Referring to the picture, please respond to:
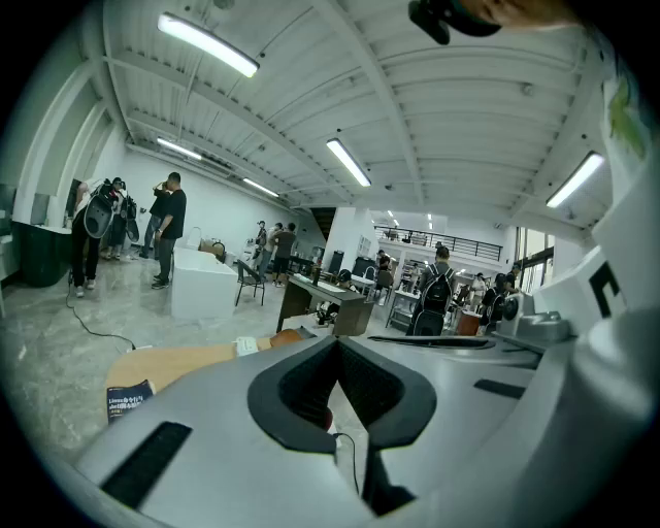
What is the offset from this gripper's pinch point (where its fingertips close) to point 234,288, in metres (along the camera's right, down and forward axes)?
(-1.256, 0.279, 1.650)

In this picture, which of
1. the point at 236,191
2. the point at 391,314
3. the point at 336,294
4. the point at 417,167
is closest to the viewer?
the point at 336,294

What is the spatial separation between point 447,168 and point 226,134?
4.047m

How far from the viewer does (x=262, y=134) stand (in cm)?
197.0

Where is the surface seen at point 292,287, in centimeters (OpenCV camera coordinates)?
(-47.2, 29.1, 174.3)

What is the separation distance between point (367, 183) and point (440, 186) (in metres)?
1.388

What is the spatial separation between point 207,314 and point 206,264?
641 millimetres

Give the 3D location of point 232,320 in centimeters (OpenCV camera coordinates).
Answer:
(-127.6, 73.9, 170.2)

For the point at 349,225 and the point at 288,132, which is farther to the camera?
the point at 349,225

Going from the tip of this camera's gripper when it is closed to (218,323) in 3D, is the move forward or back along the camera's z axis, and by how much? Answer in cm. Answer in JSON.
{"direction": "forward", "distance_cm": 140.6}

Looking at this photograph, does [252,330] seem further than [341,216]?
No

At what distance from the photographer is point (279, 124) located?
6.294 ft

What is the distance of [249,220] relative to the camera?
15.329ft

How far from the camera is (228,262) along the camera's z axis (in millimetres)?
3941

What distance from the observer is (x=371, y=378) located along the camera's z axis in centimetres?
6.8

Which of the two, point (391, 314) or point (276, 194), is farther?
point (276, 194)

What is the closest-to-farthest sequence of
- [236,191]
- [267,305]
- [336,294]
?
[336,294], [267,305], [236,191]

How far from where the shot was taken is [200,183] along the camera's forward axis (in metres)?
3.338

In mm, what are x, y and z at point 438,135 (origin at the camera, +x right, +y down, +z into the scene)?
(1303, -1569, 1383)

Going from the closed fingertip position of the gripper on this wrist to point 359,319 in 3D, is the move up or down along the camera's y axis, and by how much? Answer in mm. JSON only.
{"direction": "down", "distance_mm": 595}

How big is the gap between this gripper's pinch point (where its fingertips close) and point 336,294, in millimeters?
1347

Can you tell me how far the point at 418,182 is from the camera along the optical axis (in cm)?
227.4

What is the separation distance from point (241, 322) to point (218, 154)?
12.083ft

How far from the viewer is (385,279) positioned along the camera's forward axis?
149.70 inches

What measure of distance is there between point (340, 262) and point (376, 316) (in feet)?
5.451

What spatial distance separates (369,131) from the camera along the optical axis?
1745 mm

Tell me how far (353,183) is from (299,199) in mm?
2242
